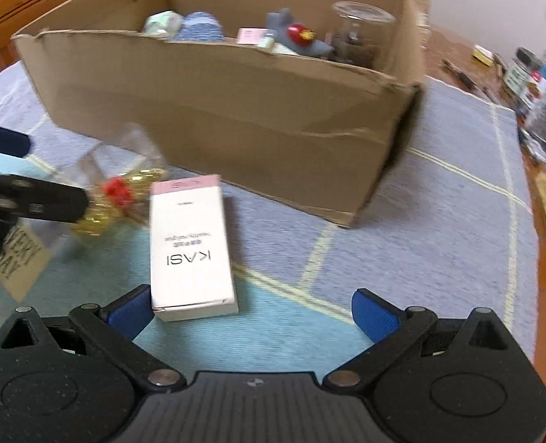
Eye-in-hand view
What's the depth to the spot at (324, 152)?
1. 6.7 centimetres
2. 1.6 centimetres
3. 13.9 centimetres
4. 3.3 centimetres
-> 3.
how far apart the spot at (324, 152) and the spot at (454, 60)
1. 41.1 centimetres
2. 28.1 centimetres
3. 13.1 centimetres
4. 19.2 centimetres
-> 1.
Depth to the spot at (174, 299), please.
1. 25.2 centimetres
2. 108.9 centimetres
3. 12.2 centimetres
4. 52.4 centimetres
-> 3.
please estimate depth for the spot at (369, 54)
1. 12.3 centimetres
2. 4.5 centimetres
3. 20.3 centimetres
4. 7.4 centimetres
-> 3.
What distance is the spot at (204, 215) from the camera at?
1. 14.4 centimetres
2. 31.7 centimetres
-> 1.
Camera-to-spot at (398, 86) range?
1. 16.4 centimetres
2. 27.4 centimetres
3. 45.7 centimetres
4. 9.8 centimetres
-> 4.
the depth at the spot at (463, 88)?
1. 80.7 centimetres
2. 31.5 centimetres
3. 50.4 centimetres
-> 2.
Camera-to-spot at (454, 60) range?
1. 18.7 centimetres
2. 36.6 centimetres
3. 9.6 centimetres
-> 2.
